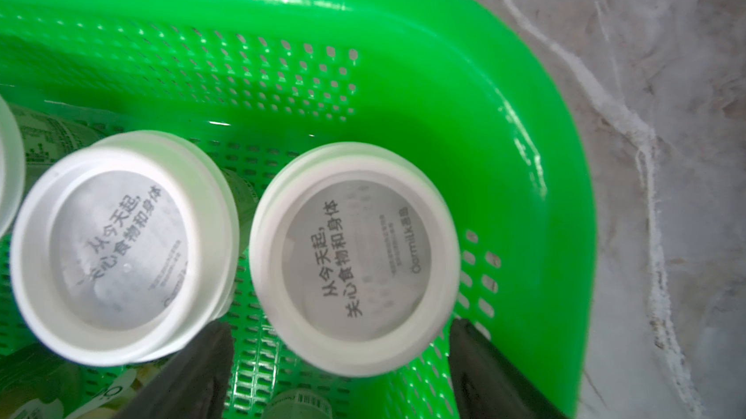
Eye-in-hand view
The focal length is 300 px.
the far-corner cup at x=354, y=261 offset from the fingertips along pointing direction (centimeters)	1.1
